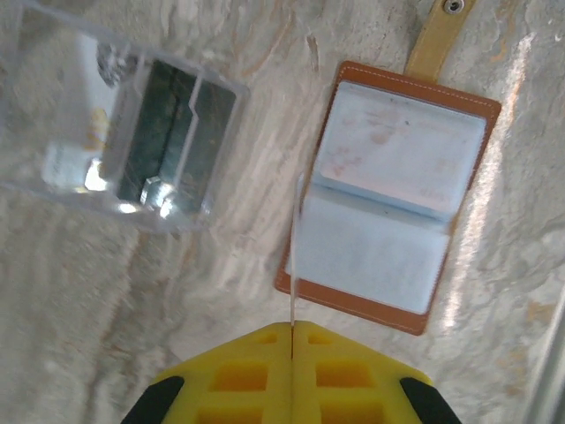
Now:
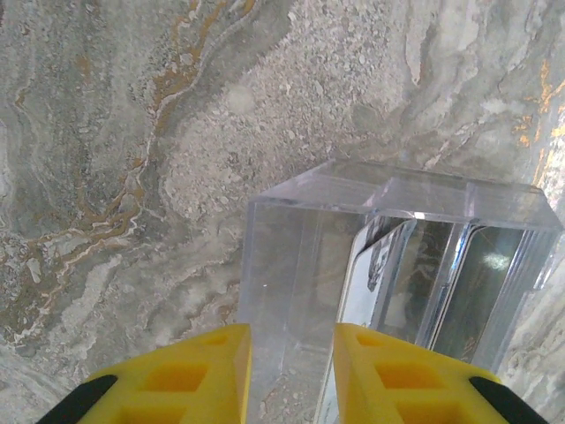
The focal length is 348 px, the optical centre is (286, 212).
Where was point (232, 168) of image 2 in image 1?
[60, 79]
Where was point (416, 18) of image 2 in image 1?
[165, 0]
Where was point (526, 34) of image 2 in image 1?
[222, 14]
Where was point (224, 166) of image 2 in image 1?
[55, 78]
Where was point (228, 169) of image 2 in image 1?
[57, 80]
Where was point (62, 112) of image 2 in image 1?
out of view
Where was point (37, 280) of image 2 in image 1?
out of view
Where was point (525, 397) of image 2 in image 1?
[246, 276]
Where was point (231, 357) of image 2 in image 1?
on the gripper
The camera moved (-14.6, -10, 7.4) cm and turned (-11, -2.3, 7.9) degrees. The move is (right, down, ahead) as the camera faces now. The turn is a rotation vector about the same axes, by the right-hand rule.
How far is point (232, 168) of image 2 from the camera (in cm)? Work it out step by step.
Match in image 1: (60, 79)
Lens distortion: small
Corrected for the turn = (60, 79) rotated by (11, 2.3, -7.9) degrees = (39, 36)
Shift in x = 39 − 232 = -193 px
Pixels from centre = 39 − 286 = -247 px
Depth = (focal length × move right − pixels from centre × move ahead) ÷ shift = (348 × (-14.6) − (-247) × 7.4) ÷ (-193) = (-5080.8 − (-1827.8)) ÷ (-193) = -3253 ÷ (-193) = 16.9 cm
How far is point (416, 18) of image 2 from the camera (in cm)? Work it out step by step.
Match in image 1: (165, 0)
Lens distortion: small
Corrected for the turn = (165, 0) rotated by (11, 2.3, -7.9) degrees = (128, -79)
Shift in x = 128 − 416 = -288 px
Pixels from centre = 128 − 286 = -158 px
Depth = (focal length × move right − pixels from centre × move ahead) ÷ shift = (348 × (-14.6) − (-158) × 7.4) ÷ (-288) = (-5080.8 − (-1169.2)) ÷ (-288) = -3911.6 ÷ (-288) = 13.6 cm
